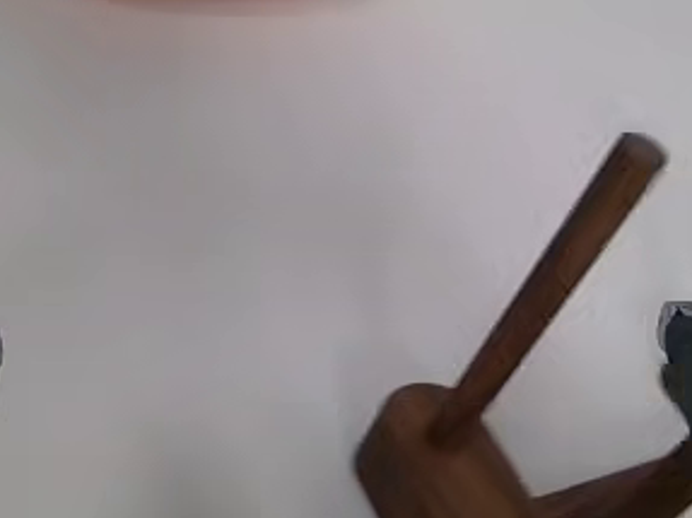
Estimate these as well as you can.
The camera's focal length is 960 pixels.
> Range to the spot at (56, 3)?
29.0 cm
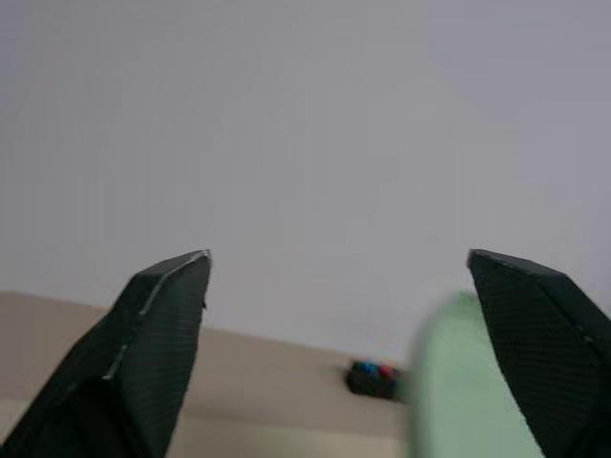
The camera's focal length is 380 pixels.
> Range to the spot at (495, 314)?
8.9 cm
